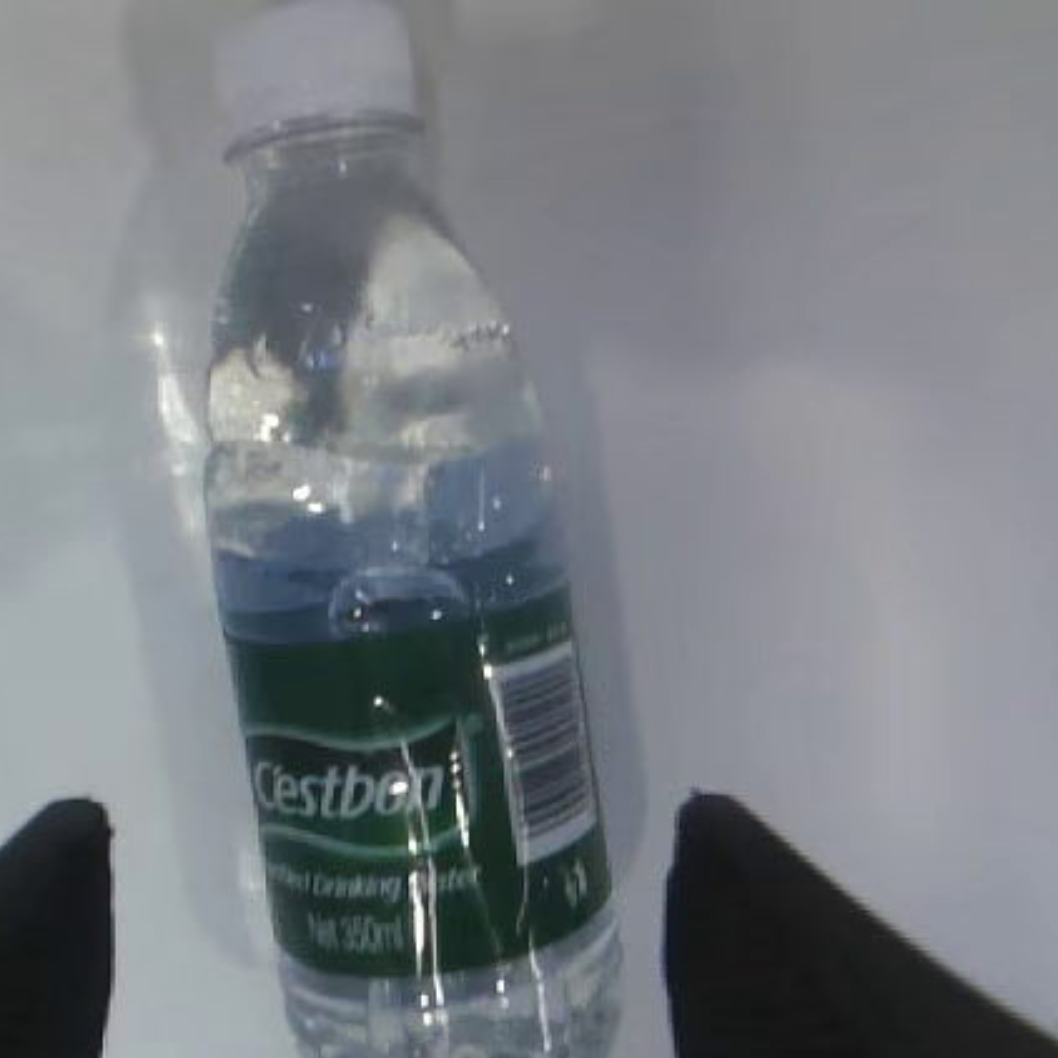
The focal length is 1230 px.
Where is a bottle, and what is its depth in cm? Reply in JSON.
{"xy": [382, 527], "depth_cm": 18.4}
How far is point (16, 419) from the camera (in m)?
0.231
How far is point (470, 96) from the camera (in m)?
0.231
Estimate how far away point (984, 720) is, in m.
0.251
